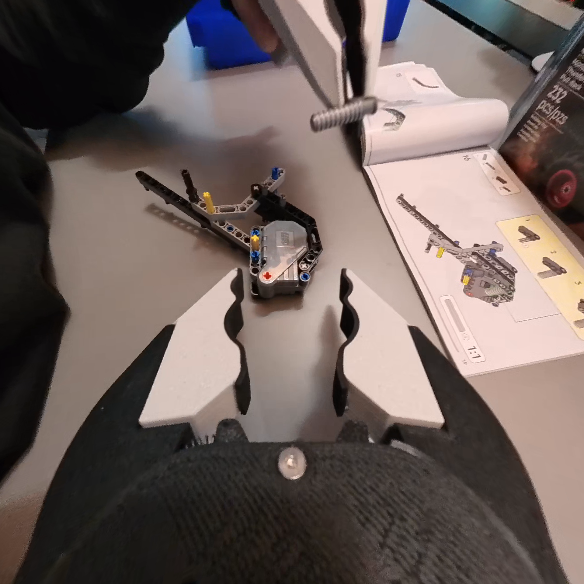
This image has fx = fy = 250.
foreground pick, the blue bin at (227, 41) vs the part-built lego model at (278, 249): part-built lego model
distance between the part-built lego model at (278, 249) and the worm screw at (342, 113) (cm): 8
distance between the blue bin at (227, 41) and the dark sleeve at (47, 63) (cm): 20
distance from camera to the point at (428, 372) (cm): 7
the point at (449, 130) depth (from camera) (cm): 22
